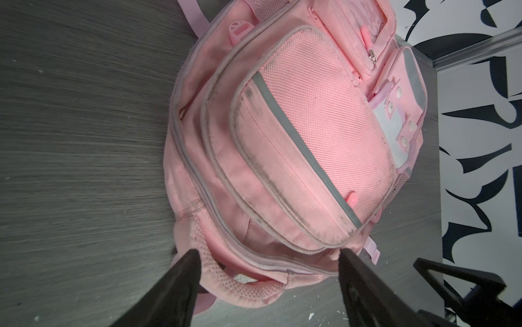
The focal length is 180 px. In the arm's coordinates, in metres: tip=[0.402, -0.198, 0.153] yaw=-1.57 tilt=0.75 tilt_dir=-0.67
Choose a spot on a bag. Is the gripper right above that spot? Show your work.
Bag: at (298, 100)
Where the gripper would land: (221, 228)
Gap right in the picture ≈ 0.067 m
Gap up in the picture ≈ 0.111 m
Picture right, in the arm's axes = (cos(yaw), sin(yaw)) = (cos(-1.57), sin(-1.57)) = (0.001, -1.000)
Picture up, in the arm's axes = (-sin(yaw), cos(yaw)) = (1.000, 0.001)
Move = gap right × picture right + gap up × picture up = 0.067 × (0.001, -1.000) + 0.111 × (1.000, 0.001) = (0.111, -0.067) m
Goal = tip + move = (0.402, -0.198) + (0.111, -0.067) = (0.513, -0.265) m
Distance to move = √(0.111² + (-0.067)²) = 0.130 m
Lined up (within 0.02 m)? 0.130 ≥ 0.02, so no
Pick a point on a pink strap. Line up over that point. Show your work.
Pink strap: at (194, 16)
Where the gripper would land: (221, 228)
Gap right in the picture ≈ -0.021 m
Gap up in the picture ≈ 0.212 m
Picture right, in the arm's axes = (cos(yaw), sin(yaw)) = (cos(-1.57), sin(-1.57)) = (0.001, -1.000)
Picture up, in the arm's axes = (-sin(yaw), cos(yaw)) = (1.000, 0.001)
Move = gap right × picture right + gap up × picture up = -0.021 × (0.001, -1.000) + 0.212 × (1.000, 0.001) = (0.212, 0.021) m
Goal = tip + move = (0.402, -0.198) + (0.212, 0.021) = (0.614, -0.177) m
Distance to move = √(0.212² + 0.021²) = 0.213 m
Lined up before the move (within 0.02 m)? 0.213 ≥ 0.02, so no
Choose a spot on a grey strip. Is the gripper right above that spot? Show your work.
Grey strip: at (258, 78)
Where the gripper would land: (221, 228)
Gap right in the picture ≈ 0.023 m
Gap up in the picture ≈ 0.121 m
Picture right, in the arm's axes = (cos(yaw), sin(yaw)) = (cos(-1.57), sin(-1.57)) = (0.001, -1.000)
Picture up, in the arm's axes = (-sin(yaw), cos(yaw)) = (1.000, 0.001)
Move = gap right × picture right + gap up × picture up = 0.023 × (0.001, -1.000) + 0.121 × (1.000, 0.001) = (0.121, -0.023) m
Goal = tip + move = (0.402, -0.198) + (0.121, -0.023) = (0.523, -0.221) m
Distance to move = √(0.121² + (-0.023)²) = 0.123 m
Lined up (within 0.02 m)? 0.123 ≥ 0.02, so no
